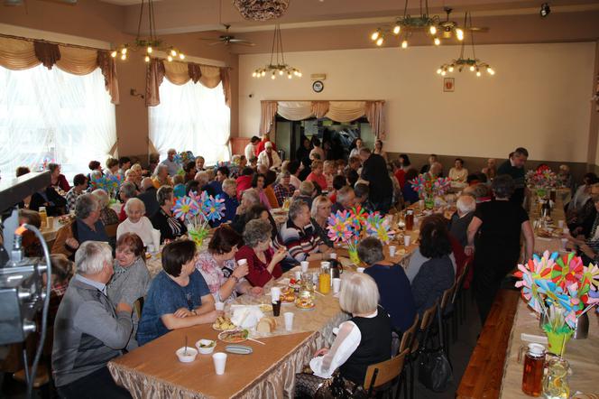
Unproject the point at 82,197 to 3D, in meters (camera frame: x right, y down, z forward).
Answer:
(-2.08, -0.02, 4.81)

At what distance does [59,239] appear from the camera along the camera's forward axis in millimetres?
4910

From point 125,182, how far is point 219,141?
864 cm

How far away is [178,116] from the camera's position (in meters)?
13.3

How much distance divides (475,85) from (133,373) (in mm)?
11931

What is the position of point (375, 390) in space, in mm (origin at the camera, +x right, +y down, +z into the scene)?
(462, 1157, 3047)

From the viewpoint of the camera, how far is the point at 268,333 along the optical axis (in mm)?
3057

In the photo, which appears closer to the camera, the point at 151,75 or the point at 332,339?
the point at 332,339

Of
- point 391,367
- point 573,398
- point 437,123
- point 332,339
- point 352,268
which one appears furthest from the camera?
point 437,123

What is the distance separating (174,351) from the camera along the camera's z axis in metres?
2.80

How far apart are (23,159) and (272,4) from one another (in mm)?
6117

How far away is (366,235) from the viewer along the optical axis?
4.65 metres

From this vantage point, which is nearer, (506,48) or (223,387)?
(223,387)

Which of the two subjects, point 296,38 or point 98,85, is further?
point 296,38

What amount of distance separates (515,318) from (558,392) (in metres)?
1.10

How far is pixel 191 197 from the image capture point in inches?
200

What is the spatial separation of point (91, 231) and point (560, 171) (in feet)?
32.1

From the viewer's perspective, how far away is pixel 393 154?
1371 centimetres

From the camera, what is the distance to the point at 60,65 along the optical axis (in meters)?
9.86

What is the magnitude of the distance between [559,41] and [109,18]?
1005 centimetres

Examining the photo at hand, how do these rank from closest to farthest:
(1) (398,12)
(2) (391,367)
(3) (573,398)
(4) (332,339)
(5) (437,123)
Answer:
(3) (573,398), (2) (391,367), (4) (332,339), (1) (398,12), (5) (437,123)

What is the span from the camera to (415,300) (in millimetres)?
4062

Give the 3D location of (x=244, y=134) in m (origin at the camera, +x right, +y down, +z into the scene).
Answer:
(-1.70, -2.01, 15.67)
